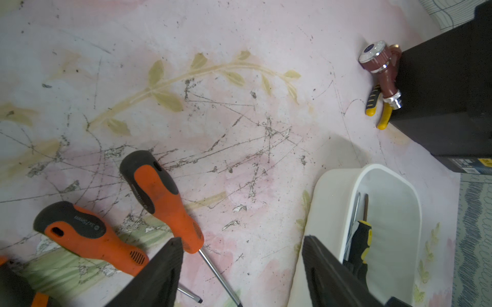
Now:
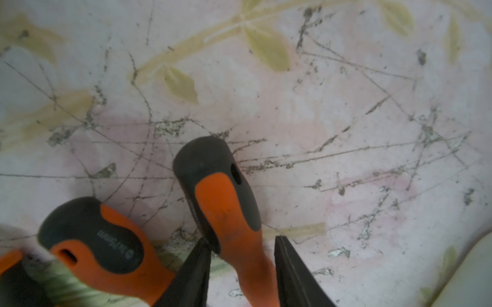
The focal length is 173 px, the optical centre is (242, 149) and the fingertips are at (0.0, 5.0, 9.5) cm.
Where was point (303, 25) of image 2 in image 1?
[186, 88]
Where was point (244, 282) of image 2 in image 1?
[178, 233]
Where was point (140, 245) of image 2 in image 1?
[103, 223]
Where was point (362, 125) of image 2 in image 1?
[232, 132]
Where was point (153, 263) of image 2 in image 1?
[113, 235]
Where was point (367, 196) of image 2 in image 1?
[246, 170]
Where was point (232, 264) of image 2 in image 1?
[164, 217]
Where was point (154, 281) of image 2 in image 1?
[115, 245]
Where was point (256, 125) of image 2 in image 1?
[170, 142]
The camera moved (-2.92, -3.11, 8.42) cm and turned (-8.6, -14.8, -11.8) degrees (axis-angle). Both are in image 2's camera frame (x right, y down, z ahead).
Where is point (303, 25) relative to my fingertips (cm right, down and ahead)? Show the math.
Same point in image 1: (186, 88)
Lens distortion: small
Without the rotation = (186, 88) rotated by (8.6, 14.8, 11.8) degrees = (247, 54)
Parallax in x = 247 - 303 = -56 px
Pixels from centre = 247 - 242 = 5 px
Depth = (focal length * move right - pixels from centre * move ahead) / parallax = (173 * (-2.92) - 5 * 8.42) / (-56) = (-505.16 - 42.1) / (-56) = -547.26 / (-56) = 9.8 cm
Right of the camera ~ 3.4 cm
Down from the camera ~ -6.6 cm
From the fingertips = (right, down, depth) - fingertips = (3.4, -6.6, 9.8) - (0.0, 5.0, 9.5) = (3.4, -11.6, 0.3) cm
Would the fingertips close on that exact spot? no
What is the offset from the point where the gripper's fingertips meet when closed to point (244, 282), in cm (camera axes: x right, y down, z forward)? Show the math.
Same point in image 1: (178, 233)
Lens distortion: small
Without the rotation = (178, 233) rotated by (8.6, 14.8, 11.8) degrees = (216, 190)
Parallax in y = 190 - 282 = -92 px
Pixels from centre = 190 - 149 = 41 px
Depth = (focal length * move down - pixels from centre * move ahead) / parallax = (173 * (-3.11) - 41 * 8.42) / (-92) = (-538.03 - 345.22) / (-92) = -883.25 / (-92) = 9.6 cm
Right of the camera ~ 0.1 cm
Down from the camera ~ 7.0 cm
From the fingertips = (right, down, depth) - fingertips = (0.1, 7.0, 9.6) - (0.0, 5.0, 9.5) = (0.1, 2.0, 0.1) cm
Would the fingertips close on that exact spot? maybe
